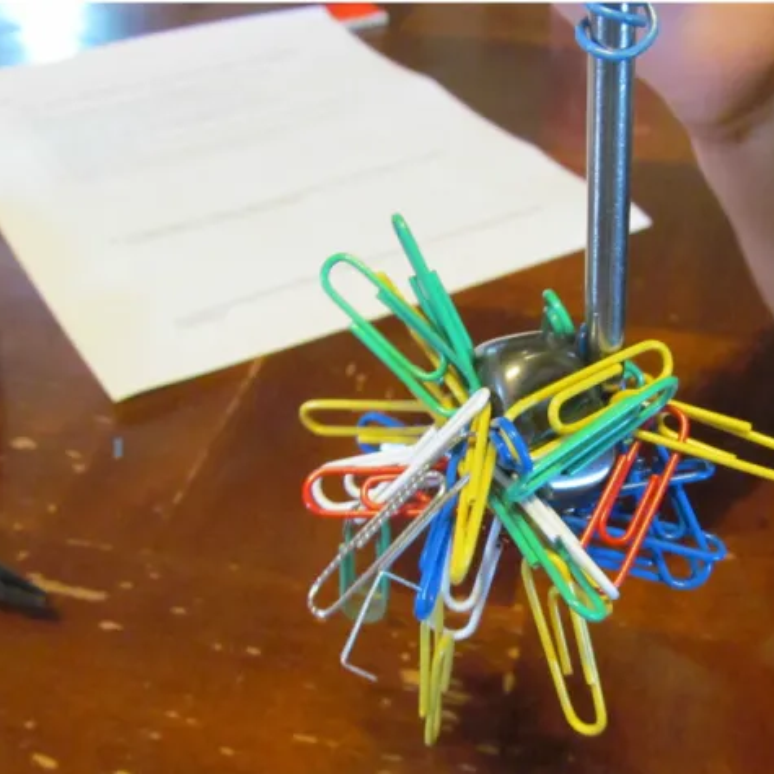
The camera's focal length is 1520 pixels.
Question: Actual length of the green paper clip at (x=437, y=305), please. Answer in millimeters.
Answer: 34

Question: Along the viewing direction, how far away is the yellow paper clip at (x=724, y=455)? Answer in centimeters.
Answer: 26.4

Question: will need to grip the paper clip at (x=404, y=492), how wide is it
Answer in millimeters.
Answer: 8

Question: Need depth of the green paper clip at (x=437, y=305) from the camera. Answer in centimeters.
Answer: 26.7

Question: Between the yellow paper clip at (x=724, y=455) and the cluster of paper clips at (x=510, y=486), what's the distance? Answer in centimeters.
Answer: 3.9

